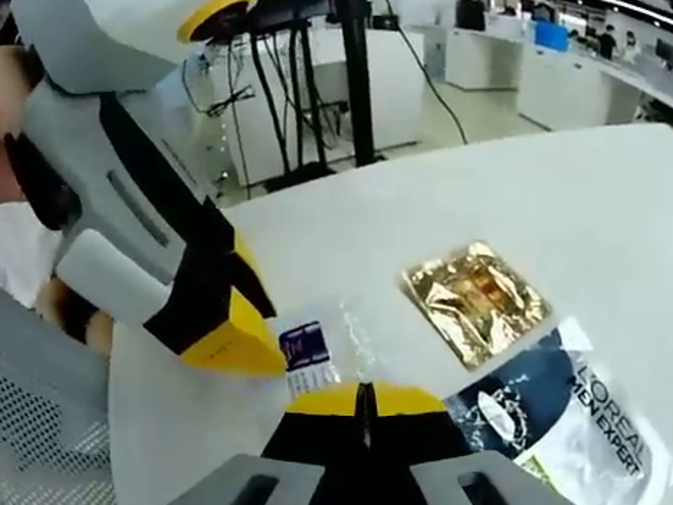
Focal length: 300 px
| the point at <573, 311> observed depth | 128 mm |
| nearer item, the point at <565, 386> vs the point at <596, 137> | the point at <565, 386> |
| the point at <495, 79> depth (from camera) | 2708 mm |
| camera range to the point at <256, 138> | 1503 mm |
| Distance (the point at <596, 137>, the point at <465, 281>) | 377 mm |
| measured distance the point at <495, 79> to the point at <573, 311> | 3661 mm |
